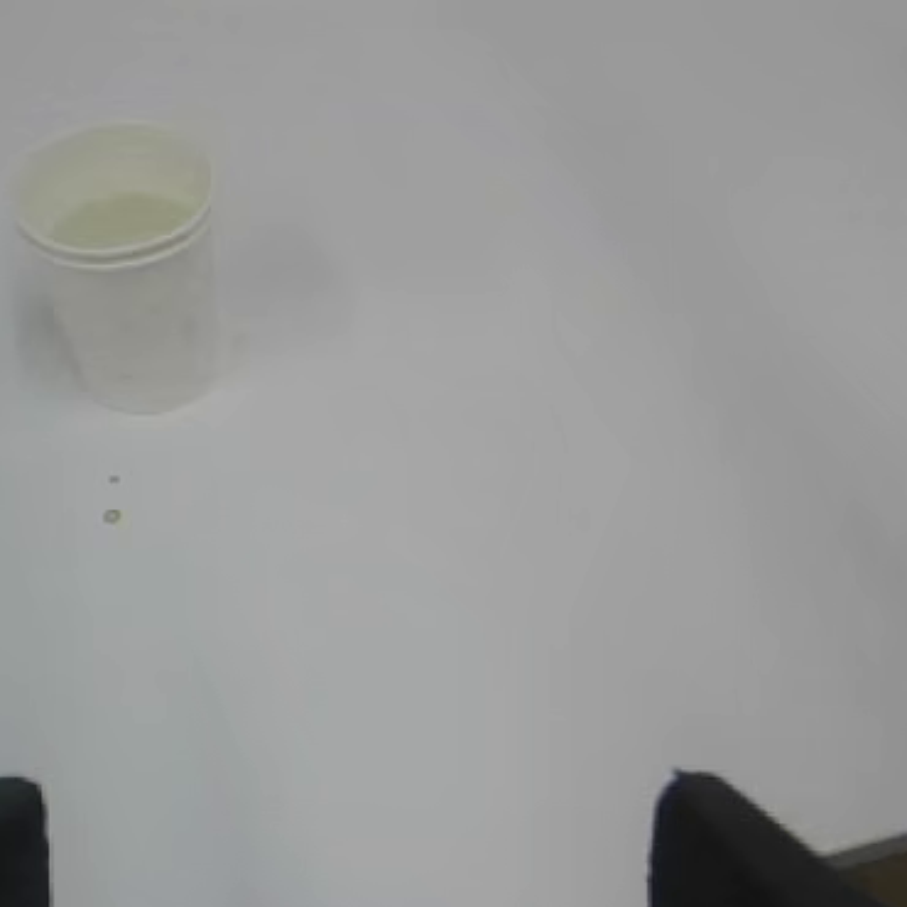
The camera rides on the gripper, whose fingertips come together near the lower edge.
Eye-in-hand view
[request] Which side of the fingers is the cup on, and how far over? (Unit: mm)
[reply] Left: 88 millimetres
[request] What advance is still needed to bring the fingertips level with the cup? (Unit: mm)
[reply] 376 millimetres
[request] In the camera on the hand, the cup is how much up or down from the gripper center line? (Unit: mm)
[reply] Up: 32 millimetres
